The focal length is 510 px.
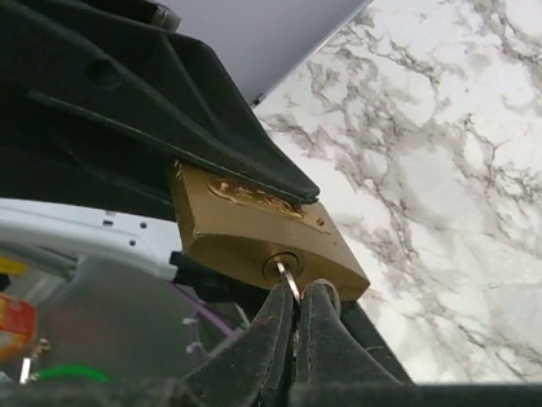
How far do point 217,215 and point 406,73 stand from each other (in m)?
0.52

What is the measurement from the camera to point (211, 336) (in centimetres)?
59.9

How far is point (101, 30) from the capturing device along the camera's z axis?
16.7 centimetres

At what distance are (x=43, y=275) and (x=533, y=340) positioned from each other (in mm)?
717

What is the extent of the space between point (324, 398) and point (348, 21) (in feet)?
2.44

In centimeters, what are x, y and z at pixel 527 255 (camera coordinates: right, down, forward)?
(23.6, 4.8, 44.4)

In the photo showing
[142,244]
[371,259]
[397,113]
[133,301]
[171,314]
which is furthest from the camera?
[133,301]

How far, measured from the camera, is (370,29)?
2.212 ft

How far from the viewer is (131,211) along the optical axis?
17.7 cm

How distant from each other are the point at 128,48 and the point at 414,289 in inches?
15.35

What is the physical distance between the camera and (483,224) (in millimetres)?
480

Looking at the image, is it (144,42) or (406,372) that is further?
(406,372)

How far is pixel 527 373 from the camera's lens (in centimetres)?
40.4

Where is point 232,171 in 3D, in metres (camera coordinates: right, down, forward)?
(-0.012, -0.010, 0.170)

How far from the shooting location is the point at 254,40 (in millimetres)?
716

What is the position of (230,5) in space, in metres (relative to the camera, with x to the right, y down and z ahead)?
(-0.050, -0.252, 0.671)

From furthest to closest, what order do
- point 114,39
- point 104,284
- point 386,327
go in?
1. point 104,284
2. point 386,327
3. point 114,39

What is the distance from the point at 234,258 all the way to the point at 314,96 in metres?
0.56

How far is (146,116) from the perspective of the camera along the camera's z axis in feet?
0.52

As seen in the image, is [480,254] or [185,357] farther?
[185,357]

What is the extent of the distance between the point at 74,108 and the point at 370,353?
1.366 feet

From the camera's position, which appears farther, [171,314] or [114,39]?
[171,314]

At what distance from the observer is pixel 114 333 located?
2.257 feet
